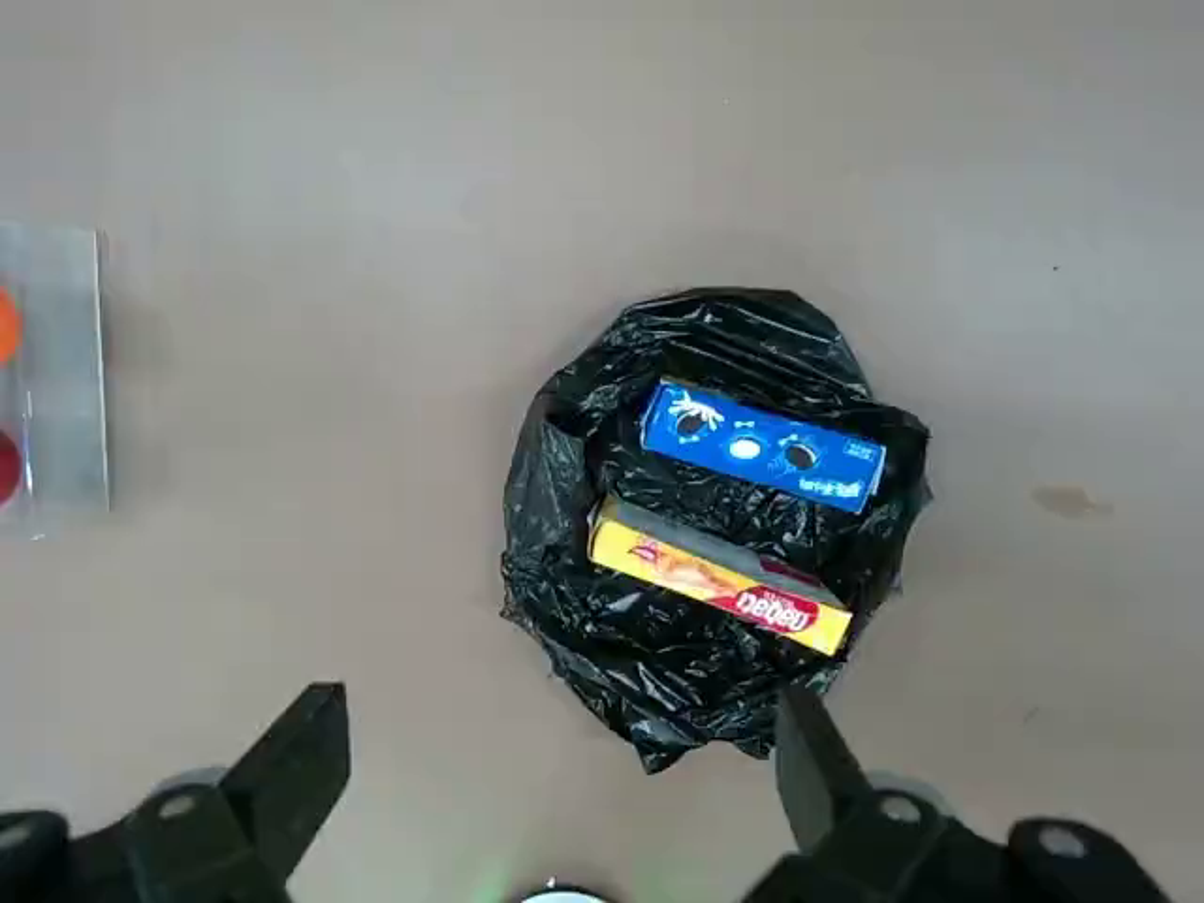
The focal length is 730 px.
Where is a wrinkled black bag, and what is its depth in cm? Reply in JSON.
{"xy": [674, 672], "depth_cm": 61.5}
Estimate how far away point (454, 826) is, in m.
0.691
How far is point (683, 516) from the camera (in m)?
0.611
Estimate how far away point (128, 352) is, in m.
0.586
